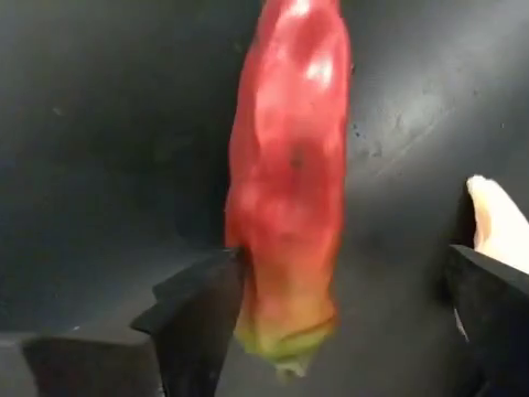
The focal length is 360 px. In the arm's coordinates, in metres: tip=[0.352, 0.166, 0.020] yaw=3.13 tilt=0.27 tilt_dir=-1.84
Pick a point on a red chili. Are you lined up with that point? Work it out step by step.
Red chili: pixel (289, 130)
Going straight down, the gripper lands at: (340, 246)
Gap right in the image ≈ -0.017 m
Gap up in the image ≈ 0.039 m
Image right, in the arm's axes = (cos(yaw), sin(yaw)) = (cos(3.13), sin(3.13)) = (-1.000, 0.012)
Image up, in the arm's axes = (-sin(yaw), cos(yaw)) = (-0.012, -1.000)
Move = gap right × image right + gap up × image up = -0.017 × (-1.000, 0.012) + 0.039 × (-0.012, -1.000) = (0.017, -0.039) m
New position = tip + move = (0.352, 0.166) + (0.017, -0.039) = (0.369, 0.127) m
Distance to move = √(0.017² + (-0.039)²) = 0.043 m
Lined up (within 0.02 m)? 0.043 ≥ 0.02, so no
